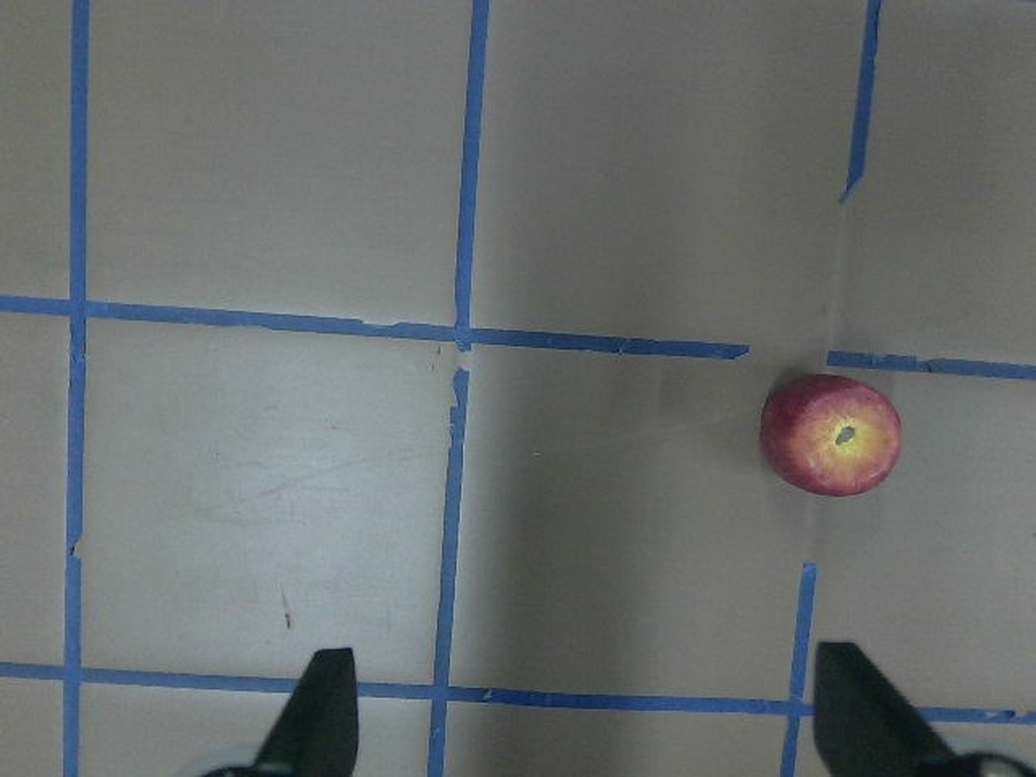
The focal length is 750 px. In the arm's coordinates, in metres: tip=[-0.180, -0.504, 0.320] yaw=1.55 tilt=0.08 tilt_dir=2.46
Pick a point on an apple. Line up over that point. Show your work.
Apple: pixel (829, 429)
Going straight down, the gripper lands at: (522, 454)
Error right in the image ≈ 0.174 m
Error up in the image ≈ 0.019 m
Image right, in the arm's axes = (cos(yaw), sin(yaw)) = (cos(1.55), sin(1.55)) = (0.021, 1.000)
Image up, in the arm's axes = (-sin(yaw), cos(yaw)) = (-1.000, 0.021)
Move = error right * image right + error up * image up = 0.174 * (0.021, 1.000) + 0.019 * (-1.000, 0.021) = (-0.015, 0.174) m
Target = tip + move = (-0.180, -0.504) + (-0.015, 0.174) = (-0.195, -0.330) m
Distance to move = sqrt((-0.015)^2 + 0.174^2) = 0.175 m
Already lined up (within 0.02 m)? 0.175 >= 0.02, so no
